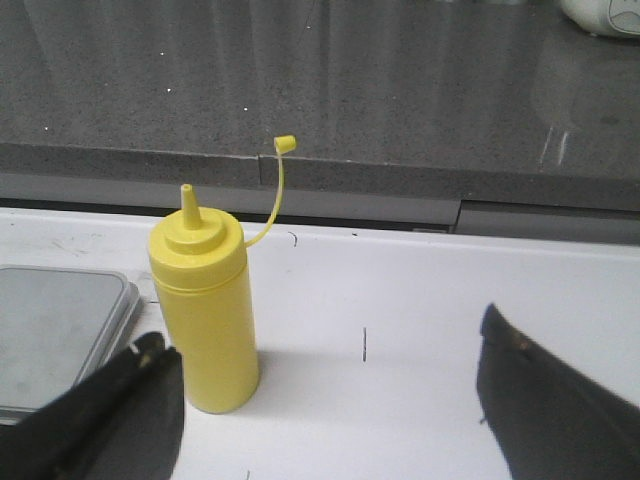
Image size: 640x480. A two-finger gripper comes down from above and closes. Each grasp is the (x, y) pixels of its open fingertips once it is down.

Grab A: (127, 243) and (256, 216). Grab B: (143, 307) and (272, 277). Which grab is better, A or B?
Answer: A

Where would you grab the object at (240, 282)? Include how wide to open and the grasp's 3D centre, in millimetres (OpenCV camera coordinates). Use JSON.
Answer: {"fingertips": [[129, 252], [252, 210]], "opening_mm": 81, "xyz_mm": [-78, 1, 312]}

